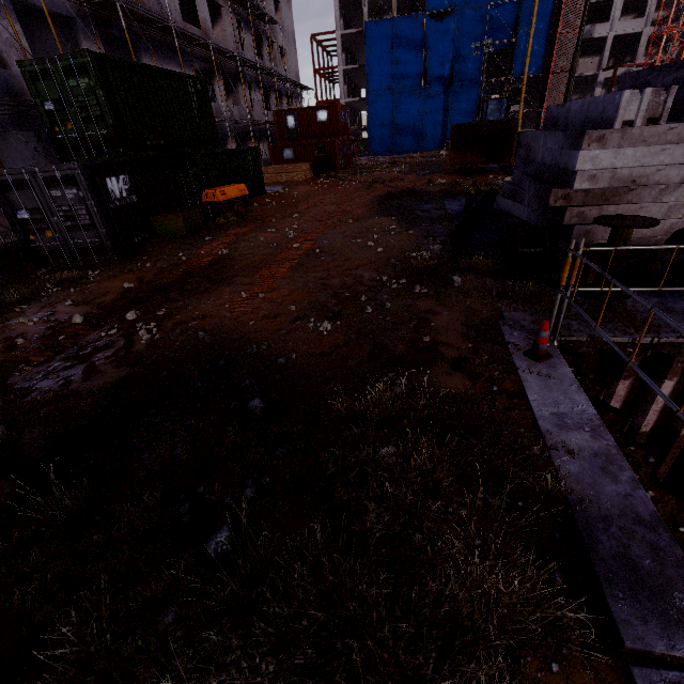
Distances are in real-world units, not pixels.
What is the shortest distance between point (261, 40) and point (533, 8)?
36018mm

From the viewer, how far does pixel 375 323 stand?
5543 mm

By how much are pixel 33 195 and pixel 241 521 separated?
10.8 meters

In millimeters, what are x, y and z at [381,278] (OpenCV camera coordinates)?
(827, -1349, 7254)

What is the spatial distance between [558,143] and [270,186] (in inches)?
816

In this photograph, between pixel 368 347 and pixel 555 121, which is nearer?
pixel 368 347

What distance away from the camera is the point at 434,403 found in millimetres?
3746

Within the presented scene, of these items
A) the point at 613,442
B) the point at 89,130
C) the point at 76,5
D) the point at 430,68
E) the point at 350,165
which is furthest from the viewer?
the point at 430,68

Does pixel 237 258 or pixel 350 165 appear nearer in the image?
pixel 237 258

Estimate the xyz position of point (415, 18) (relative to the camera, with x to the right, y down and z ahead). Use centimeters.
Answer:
(977, -4313, 4562)

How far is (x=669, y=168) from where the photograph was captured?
576 centimetres

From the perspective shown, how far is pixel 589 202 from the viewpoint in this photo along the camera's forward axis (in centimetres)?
629

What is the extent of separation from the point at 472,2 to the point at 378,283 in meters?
58.5

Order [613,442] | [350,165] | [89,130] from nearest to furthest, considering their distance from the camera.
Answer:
1. [613,442]
2. [89,130]
3. [350,165]

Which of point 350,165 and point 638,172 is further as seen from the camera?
point 350,165

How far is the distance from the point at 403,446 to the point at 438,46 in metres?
61.1

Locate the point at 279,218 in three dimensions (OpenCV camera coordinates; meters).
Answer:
(-2.57, -5.08, 14.06)

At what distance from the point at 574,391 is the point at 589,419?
17.2 inches

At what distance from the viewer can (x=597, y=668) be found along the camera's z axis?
1.92m

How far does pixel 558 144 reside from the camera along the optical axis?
6.71m

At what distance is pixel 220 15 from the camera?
26.3 metres

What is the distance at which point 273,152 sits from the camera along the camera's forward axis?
29.6 meters

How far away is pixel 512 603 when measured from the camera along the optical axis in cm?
221
